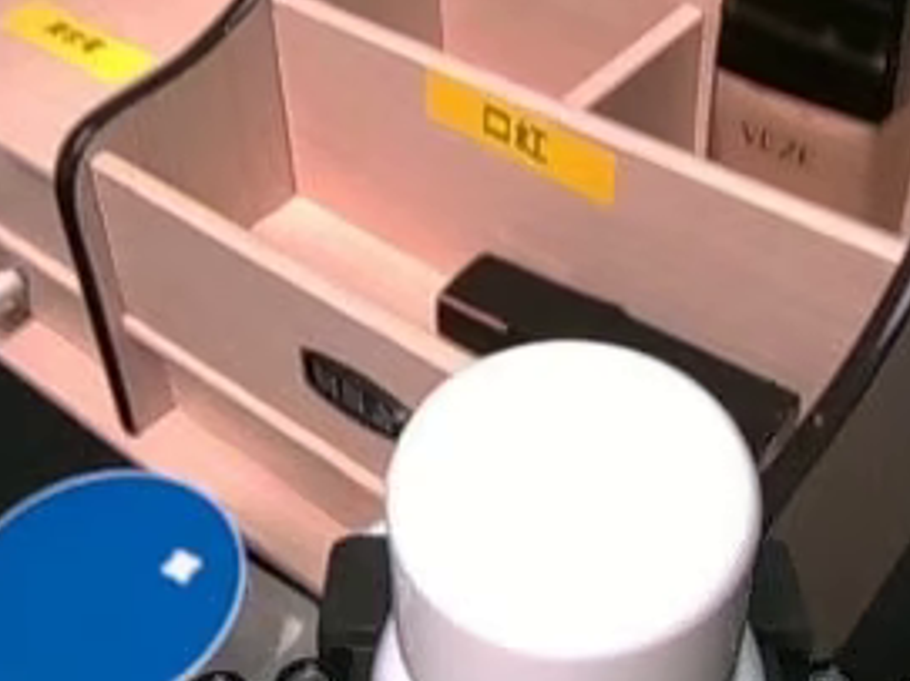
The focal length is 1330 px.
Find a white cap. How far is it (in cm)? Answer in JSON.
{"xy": [569, 481], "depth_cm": 12.1}
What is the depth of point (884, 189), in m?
0.275
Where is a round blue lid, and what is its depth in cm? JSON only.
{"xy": [99, 592], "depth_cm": 23.8}
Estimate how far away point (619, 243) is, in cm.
27.2
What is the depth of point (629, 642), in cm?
10.9
